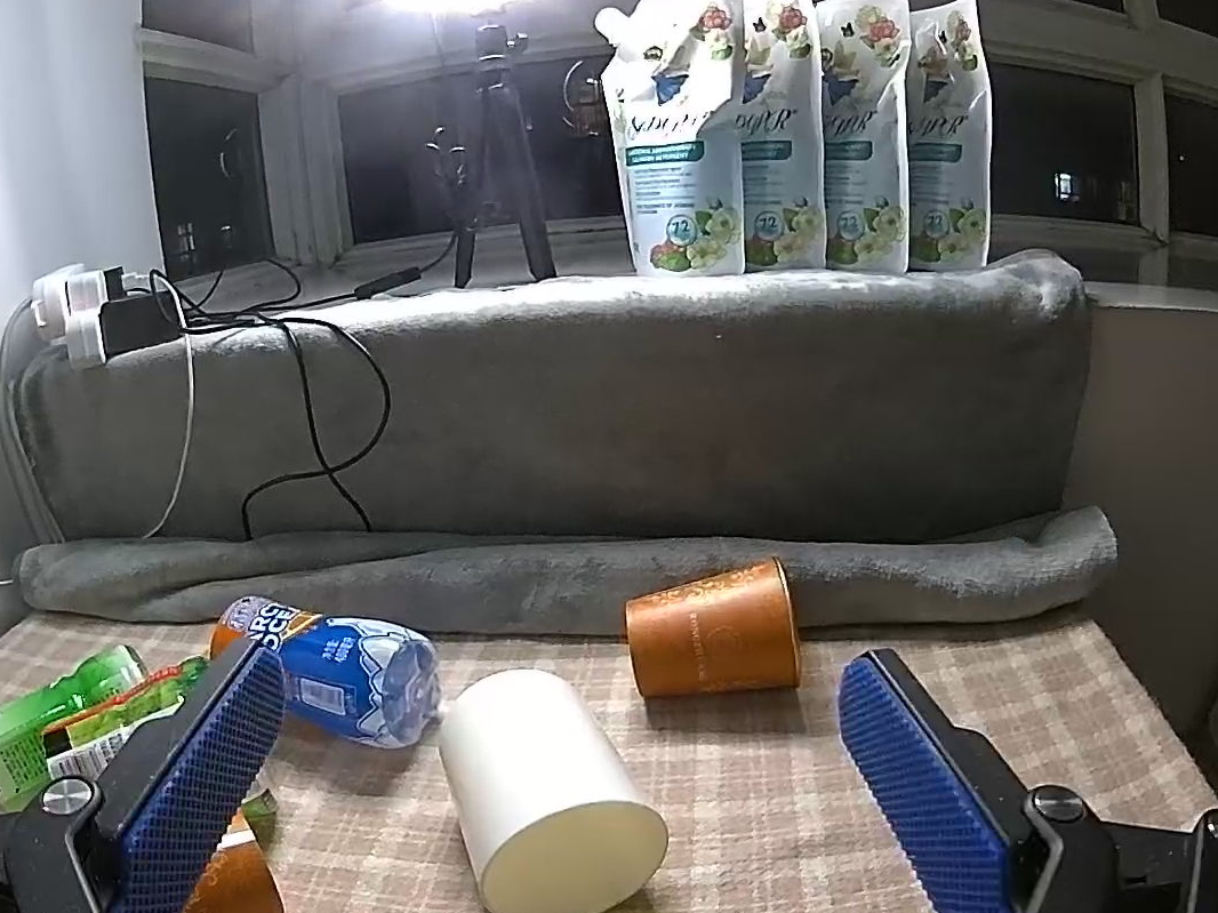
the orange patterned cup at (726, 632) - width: 3 inches
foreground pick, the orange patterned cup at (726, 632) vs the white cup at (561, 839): The white cup
